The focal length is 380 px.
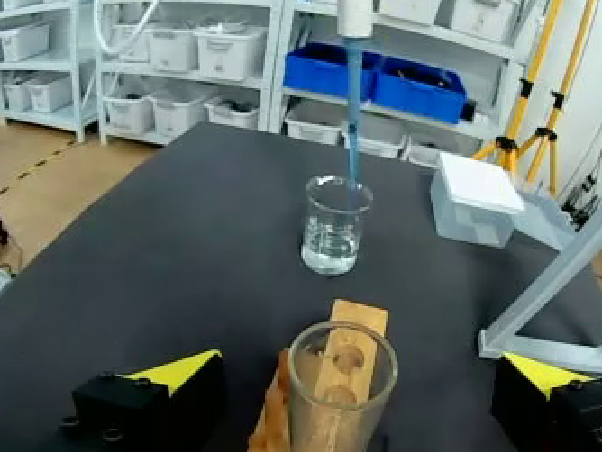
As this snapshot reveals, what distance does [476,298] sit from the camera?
0.374 m

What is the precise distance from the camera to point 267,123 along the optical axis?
6.271ft

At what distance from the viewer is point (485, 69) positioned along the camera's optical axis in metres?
1.895

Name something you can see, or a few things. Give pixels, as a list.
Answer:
- test tube (339,418)

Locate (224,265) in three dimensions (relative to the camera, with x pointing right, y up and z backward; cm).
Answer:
(-8.0, -4.0, -38.7)

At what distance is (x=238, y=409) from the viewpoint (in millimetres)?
259

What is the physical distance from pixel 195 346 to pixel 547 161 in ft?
7.873

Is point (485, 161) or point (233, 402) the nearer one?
point (233, 402)

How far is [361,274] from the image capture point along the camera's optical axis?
0.396m

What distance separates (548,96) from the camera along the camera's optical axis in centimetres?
180.5

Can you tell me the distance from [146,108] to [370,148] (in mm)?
1330

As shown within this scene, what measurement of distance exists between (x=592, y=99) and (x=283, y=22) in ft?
6.108

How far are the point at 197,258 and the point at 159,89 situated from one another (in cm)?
221.9

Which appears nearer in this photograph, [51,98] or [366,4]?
[366,4]

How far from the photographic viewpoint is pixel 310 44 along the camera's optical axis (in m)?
2.012

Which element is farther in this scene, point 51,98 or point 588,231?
point 51,98

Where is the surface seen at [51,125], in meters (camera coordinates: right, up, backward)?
(-1.893, 0.725, -2.320)

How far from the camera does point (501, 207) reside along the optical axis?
0.419 metres
